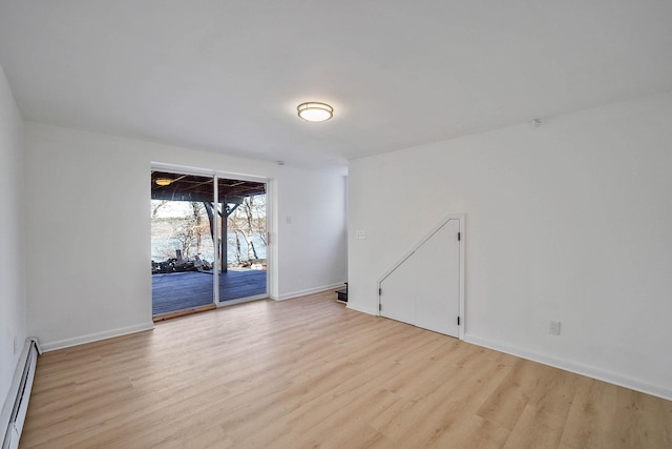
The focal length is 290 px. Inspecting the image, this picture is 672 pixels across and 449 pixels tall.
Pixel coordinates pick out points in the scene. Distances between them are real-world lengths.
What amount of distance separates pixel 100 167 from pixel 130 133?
56 cm

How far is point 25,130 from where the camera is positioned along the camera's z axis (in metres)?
3.07

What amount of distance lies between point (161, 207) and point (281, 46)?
350 centimetres

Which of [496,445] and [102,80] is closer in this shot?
[496,445]

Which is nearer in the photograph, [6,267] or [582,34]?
[582,34]

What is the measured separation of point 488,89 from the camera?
235 cm

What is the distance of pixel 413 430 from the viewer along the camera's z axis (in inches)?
77.0

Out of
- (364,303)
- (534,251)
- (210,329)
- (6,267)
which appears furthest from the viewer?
(364,303)

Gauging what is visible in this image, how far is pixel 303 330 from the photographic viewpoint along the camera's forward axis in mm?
3736

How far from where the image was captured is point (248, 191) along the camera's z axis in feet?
17.3

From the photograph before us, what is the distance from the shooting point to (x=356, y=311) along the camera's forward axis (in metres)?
4.61

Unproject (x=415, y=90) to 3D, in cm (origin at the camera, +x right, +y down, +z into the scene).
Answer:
(64, -108, 236)

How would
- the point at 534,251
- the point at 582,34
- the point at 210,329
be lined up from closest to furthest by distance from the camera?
the point at 582,34, the point at 534,251, the point at 210,329

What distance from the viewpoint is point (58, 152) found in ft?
10.6

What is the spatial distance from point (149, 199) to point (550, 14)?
4336mm

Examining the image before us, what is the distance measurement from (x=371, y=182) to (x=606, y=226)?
2.77m

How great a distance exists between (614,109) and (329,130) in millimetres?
2667

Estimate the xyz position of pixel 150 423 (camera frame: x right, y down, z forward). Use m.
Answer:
(-1.28, 1.37, 2.02)

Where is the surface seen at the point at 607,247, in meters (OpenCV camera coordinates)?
(2.44, 0.21, 2.62)

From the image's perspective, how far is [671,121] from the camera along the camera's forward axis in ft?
7.68

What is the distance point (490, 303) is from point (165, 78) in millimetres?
3790

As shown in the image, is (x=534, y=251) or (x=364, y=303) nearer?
(x=534, y=251)

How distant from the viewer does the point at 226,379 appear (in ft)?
8.49
